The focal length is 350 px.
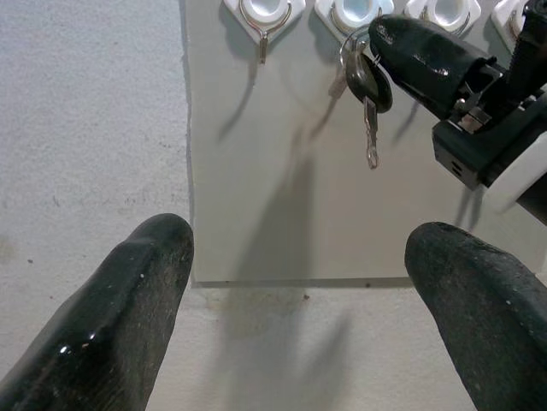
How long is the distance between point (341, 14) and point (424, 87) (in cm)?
10.7

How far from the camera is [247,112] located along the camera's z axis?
24.5 cm

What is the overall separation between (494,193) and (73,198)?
0.849ft

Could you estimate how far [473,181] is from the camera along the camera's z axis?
0.15 meters

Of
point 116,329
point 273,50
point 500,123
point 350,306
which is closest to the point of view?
point 116,329

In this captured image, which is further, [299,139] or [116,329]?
[299,139]

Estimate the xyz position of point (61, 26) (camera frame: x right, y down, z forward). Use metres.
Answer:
(-0.138, -0.113, 0.220)

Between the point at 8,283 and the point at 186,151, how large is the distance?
170 mm

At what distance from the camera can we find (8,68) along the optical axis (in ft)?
0.73

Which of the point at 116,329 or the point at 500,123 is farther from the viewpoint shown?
the point at 500,123

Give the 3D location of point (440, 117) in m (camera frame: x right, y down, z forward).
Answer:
(0.073, -0.039, 0.156)

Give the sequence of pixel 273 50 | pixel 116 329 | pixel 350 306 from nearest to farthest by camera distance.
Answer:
pixel 116 329 < pixel 273 50 < pixel 350 306

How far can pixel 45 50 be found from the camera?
0.730 feet

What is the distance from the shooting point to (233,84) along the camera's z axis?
0.783 feet

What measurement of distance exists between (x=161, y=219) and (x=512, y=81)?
13.7cm

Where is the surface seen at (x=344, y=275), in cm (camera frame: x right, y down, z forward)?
(5.6, 5.9, 28.8)

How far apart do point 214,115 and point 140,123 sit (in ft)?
0.17

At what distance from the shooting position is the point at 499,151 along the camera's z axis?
136 millimetres

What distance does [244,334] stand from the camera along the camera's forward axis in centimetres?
29.4

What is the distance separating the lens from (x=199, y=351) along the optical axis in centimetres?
29.4

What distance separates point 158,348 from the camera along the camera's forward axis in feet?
0.25

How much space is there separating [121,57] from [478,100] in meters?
0.21

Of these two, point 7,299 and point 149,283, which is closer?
point 149,283
